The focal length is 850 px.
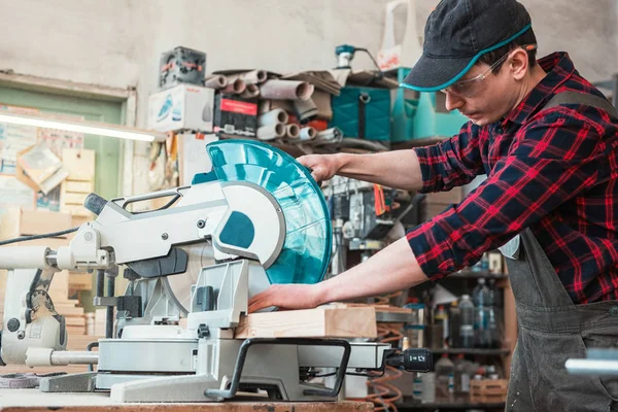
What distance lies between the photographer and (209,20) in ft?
18.3

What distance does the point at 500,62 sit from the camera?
1619mm

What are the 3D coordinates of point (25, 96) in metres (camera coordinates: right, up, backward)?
(-1.70, 0.66, -5.08)

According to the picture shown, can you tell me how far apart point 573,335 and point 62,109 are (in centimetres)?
420

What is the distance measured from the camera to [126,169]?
527 cm

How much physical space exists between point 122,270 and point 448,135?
3.70 meters

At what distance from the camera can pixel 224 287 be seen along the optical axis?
5.15ft

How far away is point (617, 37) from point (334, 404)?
6.60m

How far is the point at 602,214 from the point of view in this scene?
1554 millimetres

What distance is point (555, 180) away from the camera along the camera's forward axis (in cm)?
148

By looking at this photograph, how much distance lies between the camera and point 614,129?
1.55 meters

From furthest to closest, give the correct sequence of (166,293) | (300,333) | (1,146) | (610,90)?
(610,90) > (1,146) > (166,293) > (300,333)

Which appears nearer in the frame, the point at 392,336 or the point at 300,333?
the point at 300,333

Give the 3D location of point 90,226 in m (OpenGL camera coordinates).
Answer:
(-0.47, -0.04, -1.84)

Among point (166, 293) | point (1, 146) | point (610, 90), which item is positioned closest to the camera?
point (166, 293)

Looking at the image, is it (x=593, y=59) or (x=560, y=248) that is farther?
(x=593, y=59)

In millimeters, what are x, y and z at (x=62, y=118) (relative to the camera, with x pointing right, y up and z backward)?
(-1253, 442, -4312)

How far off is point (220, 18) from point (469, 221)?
4.43 m

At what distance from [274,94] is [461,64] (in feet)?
11.2

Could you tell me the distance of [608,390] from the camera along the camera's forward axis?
4.97 ft

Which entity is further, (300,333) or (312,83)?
(312,83)

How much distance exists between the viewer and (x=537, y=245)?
159cm

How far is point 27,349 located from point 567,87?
1.29 meters
